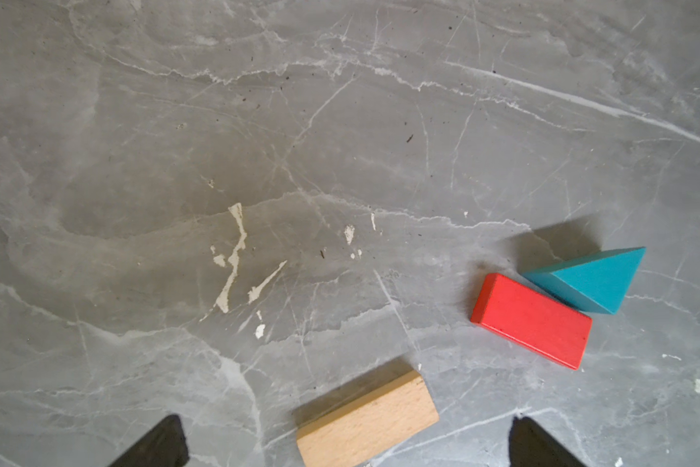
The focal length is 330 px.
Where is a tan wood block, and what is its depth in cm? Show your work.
Position in the image: (390, 414)
Opposite edges: (303, 460), (430, 395)
Apparent size = √((430 − 303)² + (460 − 395)²) = 143 px
Actual size ≈ 7.3 cm
Depth = focal length × actual size / apparent size = 330 × 7.3 / 143 = 16.8 cm
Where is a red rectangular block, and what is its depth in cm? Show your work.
Position in the image: (514, 311)
Opposite edges: (480, 295), (585, 345)
Apparent size = √((585 − 480)² + (345 − 295)²) = 116 px
Actual size ≈ 6.2 cm
Depth = focal length × actual size / apparent size = 330 × 6.2 / 116 = 17.6 cm
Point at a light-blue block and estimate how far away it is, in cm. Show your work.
Position in the image: (590, 280)
Opposite edges: (582, 257), (597, 312)
Apparent size = √((597 − 582)² + (312 − 257)²) = 57 px
Actual size ≈ 2.9 cm
Depth = focal length × actual size / apparent size = 330 × 2.9 / 57 = 16.8 cm
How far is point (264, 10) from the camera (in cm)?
21.4
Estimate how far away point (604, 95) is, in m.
0.219
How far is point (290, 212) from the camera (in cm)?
19.9
